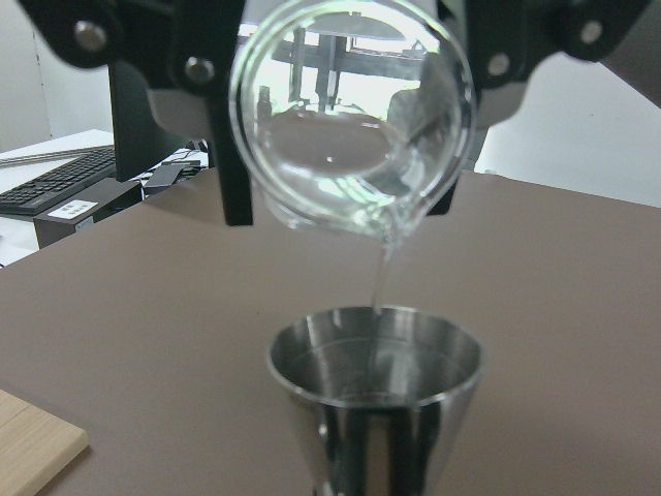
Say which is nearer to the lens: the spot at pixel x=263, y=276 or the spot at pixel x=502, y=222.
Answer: the spot at pixel x=263, y=276
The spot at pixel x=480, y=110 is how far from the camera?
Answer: 13 centimetres
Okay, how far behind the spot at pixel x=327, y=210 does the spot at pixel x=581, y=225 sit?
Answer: 83 centimetres
